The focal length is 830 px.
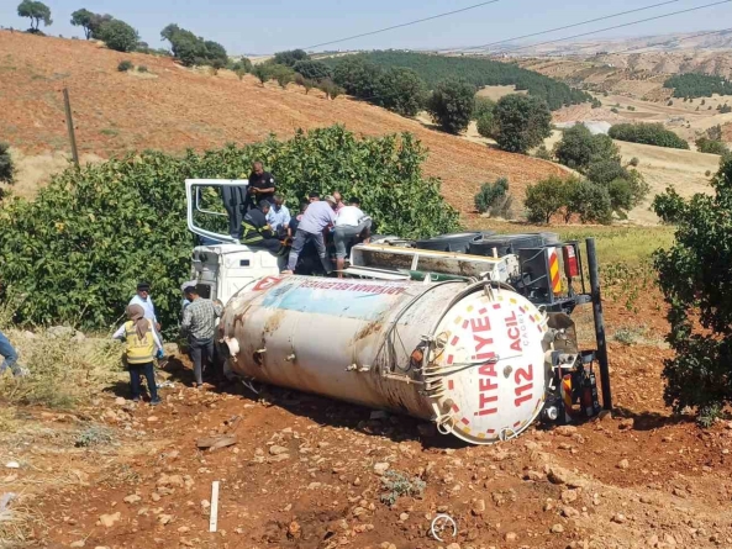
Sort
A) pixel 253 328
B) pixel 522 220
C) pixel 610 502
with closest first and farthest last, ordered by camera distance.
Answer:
pixel 610 502 → pixel 253 328 → pixel 522 220

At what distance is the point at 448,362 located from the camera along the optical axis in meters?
7.93

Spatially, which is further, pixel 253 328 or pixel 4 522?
pixel 253 328

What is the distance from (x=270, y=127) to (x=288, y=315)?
168ft

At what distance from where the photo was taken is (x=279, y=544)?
686 cm

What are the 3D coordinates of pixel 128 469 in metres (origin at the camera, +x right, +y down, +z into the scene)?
(-2.38, 1.95, 8.30)

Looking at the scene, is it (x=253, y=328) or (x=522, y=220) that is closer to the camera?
(x=253, y=328)

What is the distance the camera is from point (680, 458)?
25.1ft

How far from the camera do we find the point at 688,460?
298 inches

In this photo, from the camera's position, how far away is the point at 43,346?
10.9m

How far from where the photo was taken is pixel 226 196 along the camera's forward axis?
12.4 metres

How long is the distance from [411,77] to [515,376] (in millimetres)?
72677

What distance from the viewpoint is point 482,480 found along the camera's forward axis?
285 inches

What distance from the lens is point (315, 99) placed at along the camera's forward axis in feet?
243

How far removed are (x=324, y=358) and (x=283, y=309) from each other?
107 cm

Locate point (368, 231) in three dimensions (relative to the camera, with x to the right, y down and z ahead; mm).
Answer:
(33, -585, 11293)

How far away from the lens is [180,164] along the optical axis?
52.9ft

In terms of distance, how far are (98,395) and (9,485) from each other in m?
3.11

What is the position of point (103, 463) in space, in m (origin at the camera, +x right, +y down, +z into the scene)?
(-2.73, 1.96, 8.58)

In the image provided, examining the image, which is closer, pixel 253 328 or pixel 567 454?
pixel 567 454

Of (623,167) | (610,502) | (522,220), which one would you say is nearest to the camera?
(610,502)

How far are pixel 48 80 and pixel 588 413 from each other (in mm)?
62683

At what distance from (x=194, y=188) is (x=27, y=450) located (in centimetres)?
651
